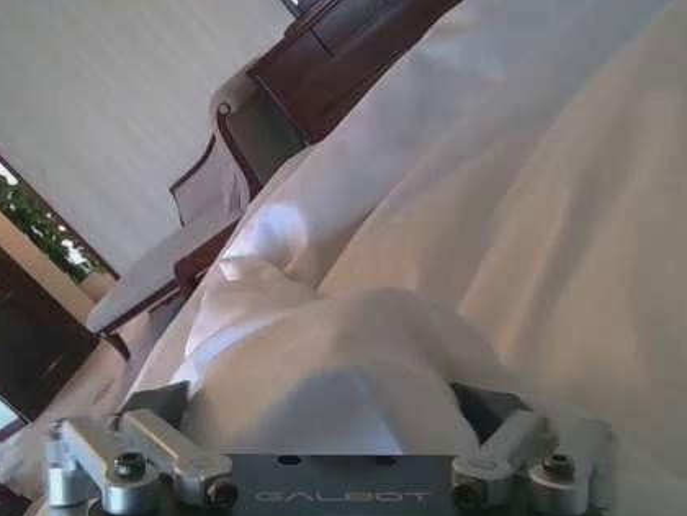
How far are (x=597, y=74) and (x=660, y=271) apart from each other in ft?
0.677

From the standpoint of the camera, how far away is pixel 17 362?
15.113 ft

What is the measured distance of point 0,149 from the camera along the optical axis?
420.4cm

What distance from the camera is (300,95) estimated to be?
122.96 inches

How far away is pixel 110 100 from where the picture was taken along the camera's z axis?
12.638 feet

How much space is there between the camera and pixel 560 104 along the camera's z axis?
0.423 m

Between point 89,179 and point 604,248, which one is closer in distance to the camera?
point 604,248

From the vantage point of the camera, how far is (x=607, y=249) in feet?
0.933

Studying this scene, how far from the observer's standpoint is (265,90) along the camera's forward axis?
3148 mm

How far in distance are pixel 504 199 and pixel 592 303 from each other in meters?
0.113

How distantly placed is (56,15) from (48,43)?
0.620ft

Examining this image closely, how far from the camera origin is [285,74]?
10.106 feet

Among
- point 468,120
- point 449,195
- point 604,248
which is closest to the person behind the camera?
point 604,248

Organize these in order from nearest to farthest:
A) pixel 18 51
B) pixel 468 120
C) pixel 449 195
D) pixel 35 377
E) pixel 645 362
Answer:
1. pixel 645 362
2. pixel 449 195
3. pixel 468 120
4. pixel 18 51
5. pixel 35 377

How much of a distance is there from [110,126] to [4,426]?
245.3 cm

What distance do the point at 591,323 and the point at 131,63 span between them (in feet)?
12.701

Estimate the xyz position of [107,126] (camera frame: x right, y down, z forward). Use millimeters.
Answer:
(-1499, -831, 3947)

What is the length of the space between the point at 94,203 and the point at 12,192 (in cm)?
91.1

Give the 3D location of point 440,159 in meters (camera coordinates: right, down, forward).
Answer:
(0.065, -0.067, 0.443)

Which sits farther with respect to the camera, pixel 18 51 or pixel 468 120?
pixel 18 51

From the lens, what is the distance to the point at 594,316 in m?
0.264

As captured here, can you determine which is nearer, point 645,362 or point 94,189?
point 645,362

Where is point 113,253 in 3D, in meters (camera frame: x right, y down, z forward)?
(-1.651, -0.035, 4.488)
